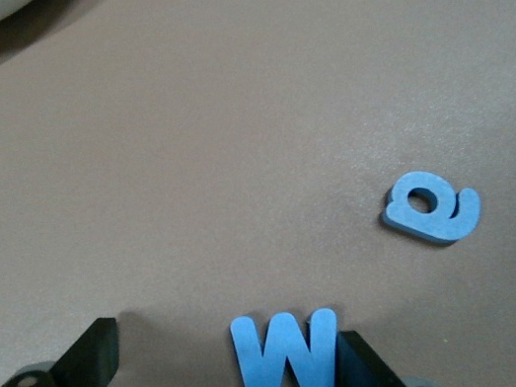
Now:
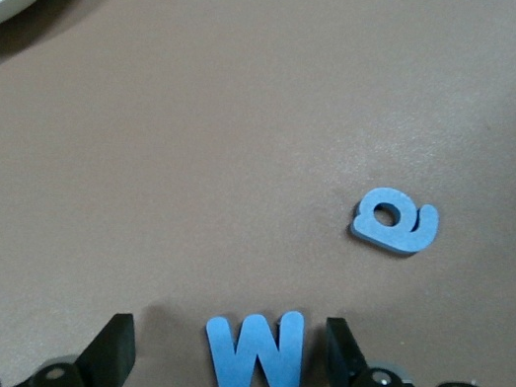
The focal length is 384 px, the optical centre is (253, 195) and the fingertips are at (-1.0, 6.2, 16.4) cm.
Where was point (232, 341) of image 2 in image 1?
[259, 343]
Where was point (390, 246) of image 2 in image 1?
[427, 234]
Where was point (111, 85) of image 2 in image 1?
[121, 76]
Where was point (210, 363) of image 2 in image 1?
[236, 367]
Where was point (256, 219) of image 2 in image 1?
[279, 211]
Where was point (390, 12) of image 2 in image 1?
out of view
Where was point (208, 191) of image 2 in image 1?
[227, 182]
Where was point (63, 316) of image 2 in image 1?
[79, 319]
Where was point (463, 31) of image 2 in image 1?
[496, 0]
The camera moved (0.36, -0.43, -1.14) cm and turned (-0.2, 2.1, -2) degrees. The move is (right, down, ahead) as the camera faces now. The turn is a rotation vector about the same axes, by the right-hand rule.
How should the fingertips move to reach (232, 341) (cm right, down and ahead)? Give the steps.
Same point in image 1: (259, 343)
Lens distortion: small
Corrected for the turn = (259, 343) rotated by (0.2, -2.1, 2) degrees = (240, 341)
Disparity in x = 240 − 232 = 8 px, too small to triangulate
Estimated depth ≈ 15.1 cm
Right of the camera = (x − centre x) × depth ÷ focal length = (232 − 253) × 15.1 ÷ 384 = -0.8 cm
Down from the camera = (y − centre y) × depth ÷ focal length = (341 − 195) × 15.1 ÷ 384 = 5.7 cm
Offset = (right, down, depth) − fingertips = (-0.8, 5.7, 15.1) − (-1.0, 6.2, 16.4) = (0.2, -0.5, -1.3) cm
If I closed now, would that point be between the fingertips? yes
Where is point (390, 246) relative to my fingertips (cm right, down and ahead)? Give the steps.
Same point in image 1: (427, 234)
Lens distortion: small
Corrected for the turn = (427, 234) rotated by (0.2, -2.1, 2) degrees = (409, 238)
Disparity in x = 409 − 390 = 19 px
Pixels from centre = 409 − 253 = 156 px
Depth = (focal length × move right − pixels from centre × move ahead) ÷ disparity = (384 × 0.36 − 156 × (-1.14)) ÷ 19 = (138.24 − (-177.84)) ÷ 19 = 316.08 ÷ 19 = 16.6 cm
Right of the camera = (x − centre x) × depth ÷ focal length = (390 − 253) × 16.6 ÷ 384 = 5.9 cm
Down from the camera = (y − centre y) × depth ÷ focal length = (246 − 195) × 16.6 ÷ 384 = 2.2 cm
Offset = (right, down, depth) − fingertips = (5.9, 2.2, 16.6) − (-1.0, 6.2, 16.4) = (6.9, -4.0, 0.2) cm
If I closed now, would that point be between the fingertips? no
